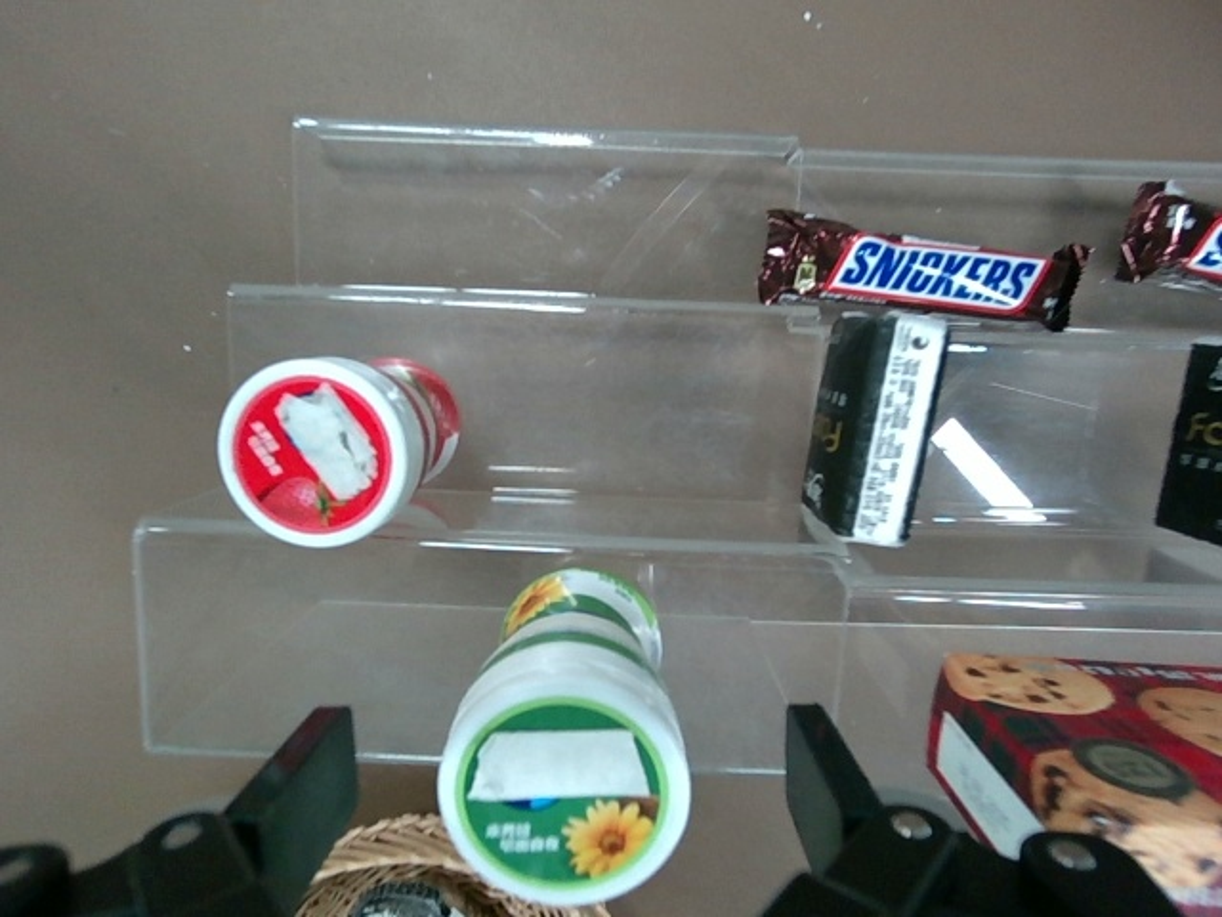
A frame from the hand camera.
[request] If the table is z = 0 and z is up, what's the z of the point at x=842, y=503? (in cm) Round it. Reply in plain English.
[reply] It's 14 centimeters up.
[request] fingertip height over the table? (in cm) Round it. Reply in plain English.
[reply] I'd estimate 23 centimeters.
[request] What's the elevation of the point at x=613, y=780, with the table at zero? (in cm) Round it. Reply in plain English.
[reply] Its height is 23 centimeters.
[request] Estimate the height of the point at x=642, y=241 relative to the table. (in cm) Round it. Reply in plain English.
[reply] It's 0 centimeters up.
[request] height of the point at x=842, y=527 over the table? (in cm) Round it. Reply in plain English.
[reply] Its height is 14 centimeters.
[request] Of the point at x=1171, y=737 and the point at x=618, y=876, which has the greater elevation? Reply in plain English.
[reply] The point at x=618, y=876 is higher.
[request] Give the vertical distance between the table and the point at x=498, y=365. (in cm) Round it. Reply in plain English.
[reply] Its height is 0 centimeters.
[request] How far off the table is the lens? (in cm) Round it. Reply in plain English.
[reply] The camera is at 38 centimeters.
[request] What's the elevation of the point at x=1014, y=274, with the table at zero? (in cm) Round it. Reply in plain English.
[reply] Its height is 5 centimeters.
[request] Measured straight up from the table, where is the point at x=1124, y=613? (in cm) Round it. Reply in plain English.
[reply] Its height is 15 centimeters.
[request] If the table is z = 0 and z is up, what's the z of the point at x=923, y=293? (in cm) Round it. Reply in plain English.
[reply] Its height is 5 centimeters.
